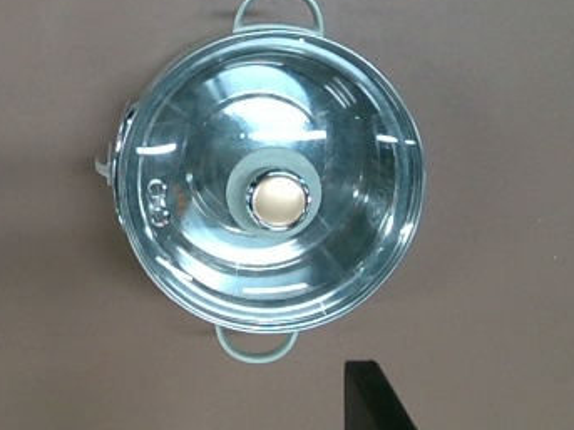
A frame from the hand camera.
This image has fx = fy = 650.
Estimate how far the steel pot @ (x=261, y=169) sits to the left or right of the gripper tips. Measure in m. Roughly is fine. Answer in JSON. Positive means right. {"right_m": 0.06}
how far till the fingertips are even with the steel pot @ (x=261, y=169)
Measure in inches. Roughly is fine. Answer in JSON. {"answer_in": 12}
